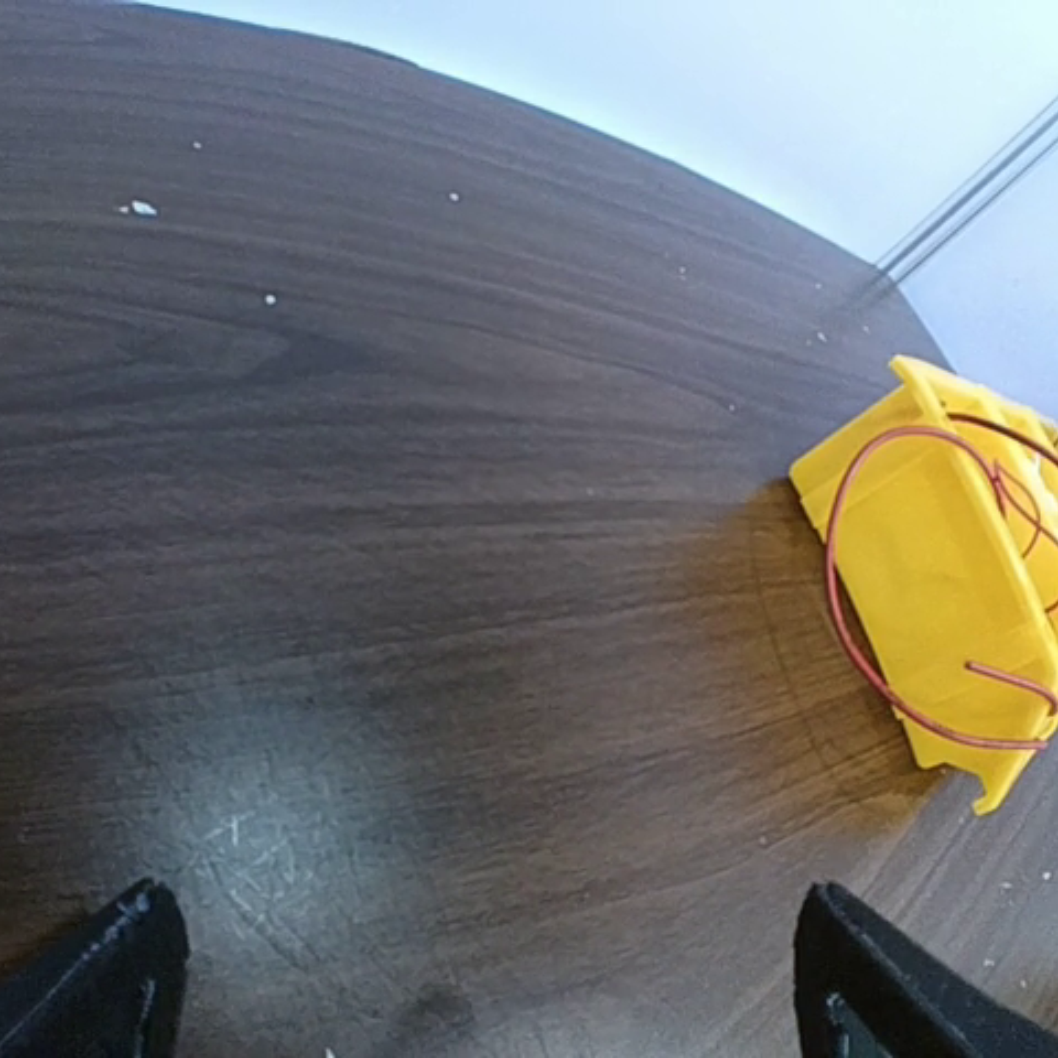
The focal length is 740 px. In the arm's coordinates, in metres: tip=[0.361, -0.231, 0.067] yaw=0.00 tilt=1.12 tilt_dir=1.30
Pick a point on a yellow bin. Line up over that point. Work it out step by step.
Yellow bin: at (970, 574)
Where the gripper would land: (353, 954)
Offset right in the image ~ 0.207 m
Offset up in the image ~ 0.124 m
Image right, in the arm's axes = (cos(yaw), sin(yaw)) = (cos(0.00), sin(0.00)) = (1.000, 0.000)
Image up, in the arm's axes = (-sin(yaw), cos(yaw)) = (0.000, 1.000)
Move = offset right * image right + offset up * image up = 0.207 * (1.000, 0.000) + 0.124 * (0.000, 1.000) = (0.207, 0.124) m
Target = tip + move = (0.361, -0.231) + (0.207, 0.124) = (0.568, -0.107) m
Length of the move = sqrt(0.207**2 + 0.124**2) = 0.241 m
Lined up already (within 0.02 m)? 0.241 >= 0.02, so no
